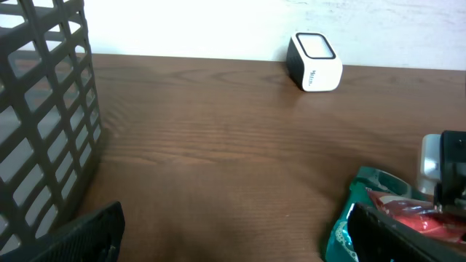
Along the tool axis, the teal packet @ [373, 178] sits beyond the tool tip by 5.9 inches.
Measured sideways from the fingers, the position of the teal packet @ [373, 178] is 6.3 inches to the right.
